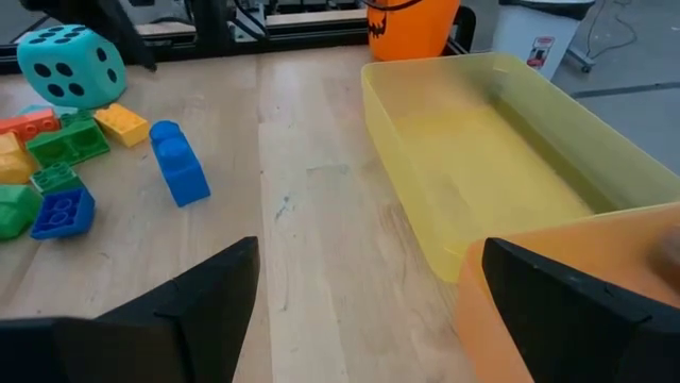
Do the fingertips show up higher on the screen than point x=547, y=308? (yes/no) yes
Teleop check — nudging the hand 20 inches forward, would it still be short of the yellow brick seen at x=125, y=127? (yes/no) no
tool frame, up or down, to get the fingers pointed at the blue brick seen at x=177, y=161 down
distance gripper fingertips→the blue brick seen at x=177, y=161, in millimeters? 244 millimeters
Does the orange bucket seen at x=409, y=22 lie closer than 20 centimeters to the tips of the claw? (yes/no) no
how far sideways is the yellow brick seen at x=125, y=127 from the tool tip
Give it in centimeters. 24.8 centimeters to the left
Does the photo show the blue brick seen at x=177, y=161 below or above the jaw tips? above
